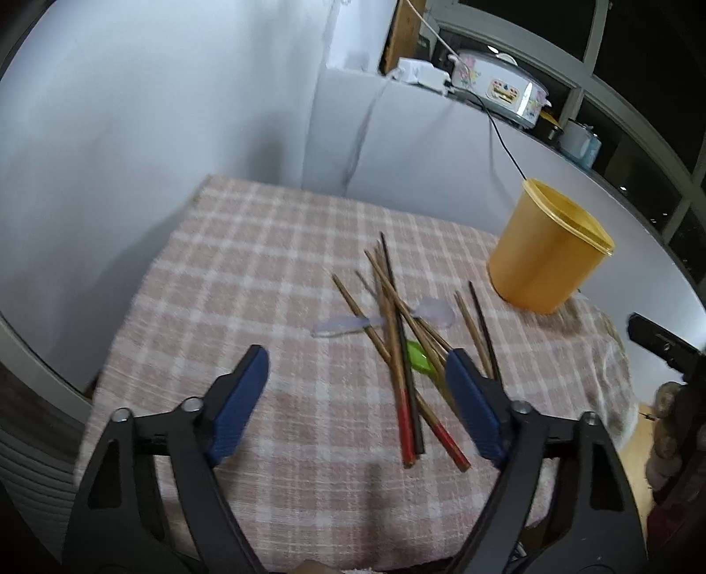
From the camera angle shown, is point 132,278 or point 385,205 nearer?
point 132,278

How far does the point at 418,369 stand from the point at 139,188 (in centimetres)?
35.5

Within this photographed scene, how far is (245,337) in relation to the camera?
20.5cm

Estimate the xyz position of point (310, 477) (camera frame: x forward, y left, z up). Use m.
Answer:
(0.142, 0.028, -0.130)

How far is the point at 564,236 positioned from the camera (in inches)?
8.59

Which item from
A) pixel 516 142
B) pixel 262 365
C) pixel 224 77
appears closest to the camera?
pixel 262 365

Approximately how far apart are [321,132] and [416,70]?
0.799ft

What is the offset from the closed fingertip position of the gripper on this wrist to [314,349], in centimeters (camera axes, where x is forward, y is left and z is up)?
(8.3, 3.1, -2.3)

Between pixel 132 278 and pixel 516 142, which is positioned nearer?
pixel 132 278

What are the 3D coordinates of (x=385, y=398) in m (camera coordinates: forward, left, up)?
(0.196, -0.025, -0.093)

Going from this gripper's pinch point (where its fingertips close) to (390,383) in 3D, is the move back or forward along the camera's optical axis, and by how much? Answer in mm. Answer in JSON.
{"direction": "forward", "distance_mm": 75}

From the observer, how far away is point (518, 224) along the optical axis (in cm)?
27.9

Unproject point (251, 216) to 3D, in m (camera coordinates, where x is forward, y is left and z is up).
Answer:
(0.313, 0.125, 0.076)

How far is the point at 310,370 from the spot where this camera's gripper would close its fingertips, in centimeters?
8.4

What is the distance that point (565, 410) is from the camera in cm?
20.6

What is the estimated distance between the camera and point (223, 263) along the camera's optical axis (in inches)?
9.92

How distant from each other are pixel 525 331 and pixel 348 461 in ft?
0.84

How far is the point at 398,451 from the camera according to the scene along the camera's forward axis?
0.17 meters

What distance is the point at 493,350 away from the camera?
0.783 ft

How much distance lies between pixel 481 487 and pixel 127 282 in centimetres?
44.1

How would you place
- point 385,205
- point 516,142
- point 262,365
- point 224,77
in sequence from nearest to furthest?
point 262,365 → point 224,77 → point 516,142 → point 385,205

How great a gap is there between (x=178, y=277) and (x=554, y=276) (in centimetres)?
41.2

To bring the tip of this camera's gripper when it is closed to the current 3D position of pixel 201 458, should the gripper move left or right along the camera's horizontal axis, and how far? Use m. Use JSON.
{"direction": "left", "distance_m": 0.037}

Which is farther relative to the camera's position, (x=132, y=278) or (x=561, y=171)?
(x=561, y=171)

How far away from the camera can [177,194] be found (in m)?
0.29

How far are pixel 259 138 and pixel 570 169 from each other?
0.55 metres

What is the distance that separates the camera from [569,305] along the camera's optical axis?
337 millimetres
